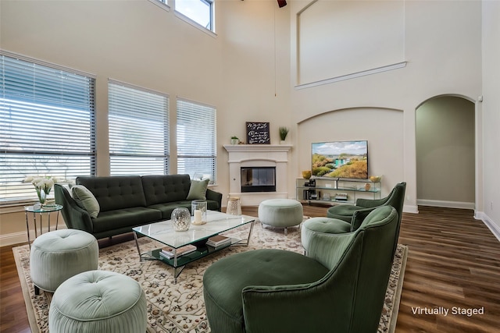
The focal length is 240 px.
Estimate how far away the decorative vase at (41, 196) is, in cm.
274.2
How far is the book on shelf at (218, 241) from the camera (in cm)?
287.3
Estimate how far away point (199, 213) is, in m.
2.893
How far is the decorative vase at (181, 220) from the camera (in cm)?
256.8
